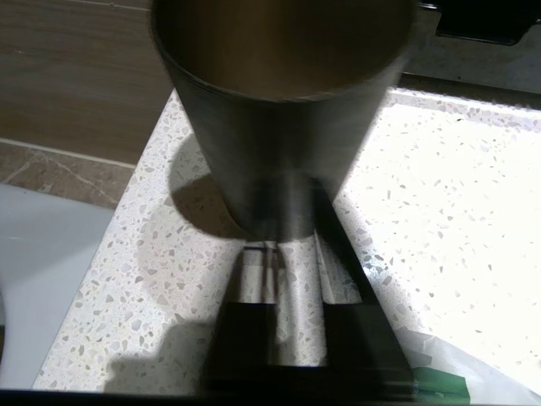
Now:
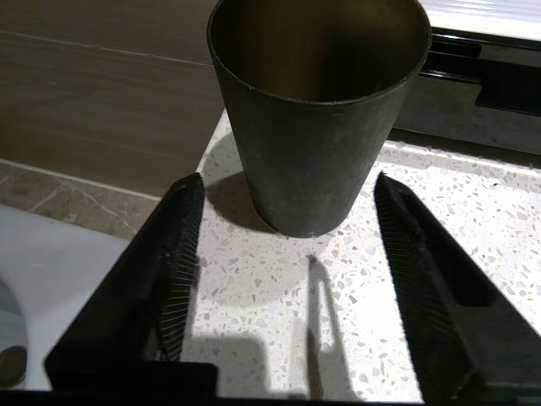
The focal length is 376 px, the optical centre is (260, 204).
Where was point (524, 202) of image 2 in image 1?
[486, 136]
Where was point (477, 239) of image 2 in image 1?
[441, 171]
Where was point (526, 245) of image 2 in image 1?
[487, 175]
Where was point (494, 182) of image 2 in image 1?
[458, 117]
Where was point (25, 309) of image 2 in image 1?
[3, 282]
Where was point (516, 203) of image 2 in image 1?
[478, 136]
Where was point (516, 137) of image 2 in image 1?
[478, 70]
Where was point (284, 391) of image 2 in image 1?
hidden
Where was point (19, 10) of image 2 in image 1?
out of view
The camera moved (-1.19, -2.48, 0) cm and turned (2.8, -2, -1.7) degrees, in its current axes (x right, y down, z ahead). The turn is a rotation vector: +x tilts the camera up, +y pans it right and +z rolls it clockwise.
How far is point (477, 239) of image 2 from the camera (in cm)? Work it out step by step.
Match in image 1: (441, 171)
Lens distortion: small
Without the rotation = (441, 171) rotated by (-2.8, 2, 1.7) degrees = (458, 195)
Shift in y = 195 - 239 = -44 px
Pixels from centre = 195 - 204 = -9 px
Depth = (focal length * move down - pixels from centre * move ahead) / shift = (376 * (-2.48) - (-9) * 0) / (-44) = (-932.48 - 0) / (-44) = -932.48 / (-44) = 21.2 cm
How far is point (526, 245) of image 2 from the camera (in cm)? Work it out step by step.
Match in image 1: (487, 175)
Lens distortion: small
Without the rotation = (487, 175) rotated by (-2.8, 2, 1.7) degrees = (505, 200)
Shift in y = 200 - 245 = -45 px
Pixels from centre = 200 - 204 = -4 px
Depth = (focal length * move down - pixels from centre * move ahead) / shift = (376 * (-2.48) - (-4) * 0) / (-45) = (-932.48 - 0) / (-45) = -932.48 / (-45) = 20.7 cm
